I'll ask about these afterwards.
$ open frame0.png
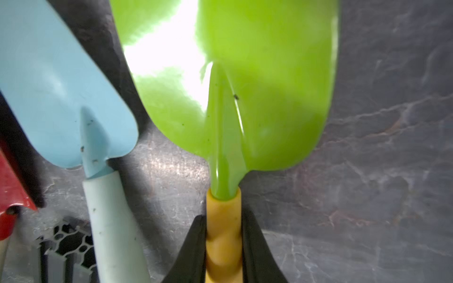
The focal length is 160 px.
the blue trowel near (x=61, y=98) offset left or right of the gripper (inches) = 3.7 left
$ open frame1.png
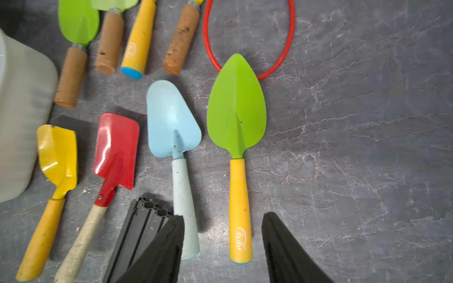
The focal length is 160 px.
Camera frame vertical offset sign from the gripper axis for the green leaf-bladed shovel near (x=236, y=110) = up
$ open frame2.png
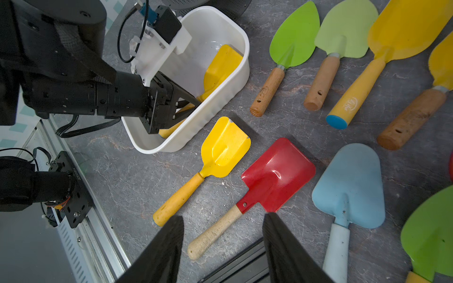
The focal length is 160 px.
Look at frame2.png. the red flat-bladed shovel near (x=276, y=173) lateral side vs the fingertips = right
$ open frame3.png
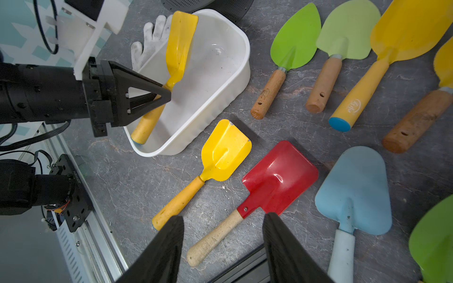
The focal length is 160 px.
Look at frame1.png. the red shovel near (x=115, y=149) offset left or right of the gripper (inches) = 6.2 left
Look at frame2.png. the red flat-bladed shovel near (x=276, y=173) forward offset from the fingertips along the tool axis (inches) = 5.0
